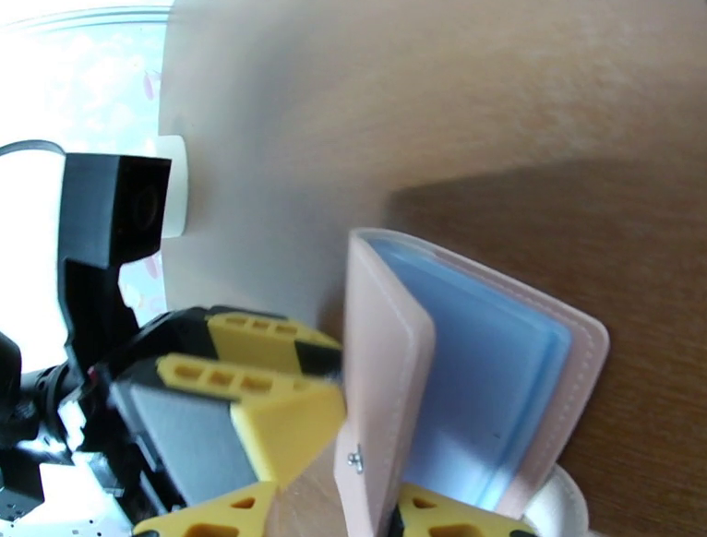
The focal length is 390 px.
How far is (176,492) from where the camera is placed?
12.0 cm

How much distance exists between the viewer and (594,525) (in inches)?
2.83

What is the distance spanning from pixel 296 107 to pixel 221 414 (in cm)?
13.9

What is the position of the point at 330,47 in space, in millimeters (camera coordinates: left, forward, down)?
(9, 145, -94)

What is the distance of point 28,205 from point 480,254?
67.3 cm

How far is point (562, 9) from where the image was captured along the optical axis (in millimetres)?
67

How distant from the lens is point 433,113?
0.359ft

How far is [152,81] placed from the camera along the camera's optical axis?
0.551 m

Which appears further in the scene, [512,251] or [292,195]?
[292,195]

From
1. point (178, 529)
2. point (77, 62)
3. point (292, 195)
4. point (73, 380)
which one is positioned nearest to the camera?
point (178, 529)

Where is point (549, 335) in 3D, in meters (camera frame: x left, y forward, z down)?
(-0.045, 0.079, 0.015)

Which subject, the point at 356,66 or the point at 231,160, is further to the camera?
the point at 231,160

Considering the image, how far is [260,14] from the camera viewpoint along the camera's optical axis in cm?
19.6

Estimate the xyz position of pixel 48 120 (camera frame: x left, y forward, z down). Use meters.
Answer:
(0.506, 0.450, -0.261)

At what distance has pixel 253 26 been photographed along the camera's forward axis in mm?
207

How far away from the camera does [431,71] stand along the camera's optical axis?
10.6 centimetres

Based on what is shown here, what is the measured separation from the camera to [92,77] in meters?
0.483

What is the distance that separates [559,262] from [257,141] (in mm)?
179

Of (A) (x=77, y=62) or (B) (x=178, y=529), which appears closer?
(B) (x=178, y=529)

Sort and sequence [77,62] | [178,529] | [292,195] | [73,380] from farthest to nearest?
[77,62] > [292,195] > [73,380] > [178,529]

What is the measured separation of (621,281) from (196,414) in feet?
0.385

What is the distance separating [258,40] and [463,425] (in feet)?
0.745

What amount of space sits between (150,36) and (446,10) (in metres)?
0.676
